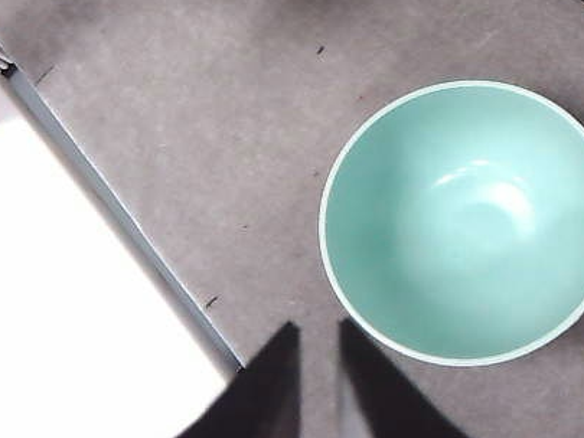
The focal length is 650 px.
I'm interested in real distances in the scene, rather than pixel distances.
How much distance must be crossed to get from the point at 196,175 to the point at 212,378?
118 mm

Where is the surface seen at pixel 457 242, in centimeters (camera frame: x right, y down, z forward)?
(8.1, 1.2, 31.4)

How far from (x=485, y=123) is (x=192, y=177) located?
0.583ft

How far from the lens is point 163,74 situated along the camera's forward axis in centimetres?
42.0

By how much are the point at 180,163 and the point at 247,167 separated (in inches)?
1.81

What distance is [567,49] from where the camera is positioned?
1.042 feet

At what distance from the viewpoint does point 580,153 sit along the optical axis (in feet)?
0.826

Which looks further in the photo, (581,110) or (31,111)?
(31,111)

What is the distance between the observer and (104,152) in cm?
42.2

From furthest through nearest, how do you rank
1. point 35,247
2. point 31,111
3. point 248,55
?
point 31,111
point 35,247
point 248,55

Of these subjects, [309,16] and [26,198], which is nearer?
[309,16]

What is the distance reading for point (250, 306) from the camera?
13.86 inches

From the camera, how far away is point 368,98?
1.167ft

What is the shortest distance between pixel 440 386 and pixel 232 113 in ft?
0.642

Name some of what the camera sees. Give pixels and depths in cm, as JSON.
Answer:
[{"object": "white stand", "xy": [32, 319], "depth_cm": 40.8}, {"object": "bowl", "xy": [470, 222], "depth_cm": 31.5}]

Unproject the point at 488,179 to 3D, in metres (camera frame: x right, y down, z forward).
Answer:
(0.095, -0.019, 0.313)

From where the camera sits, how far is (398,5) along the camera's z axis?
0.363m

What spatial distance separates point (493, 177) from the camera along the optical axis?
1.022ft
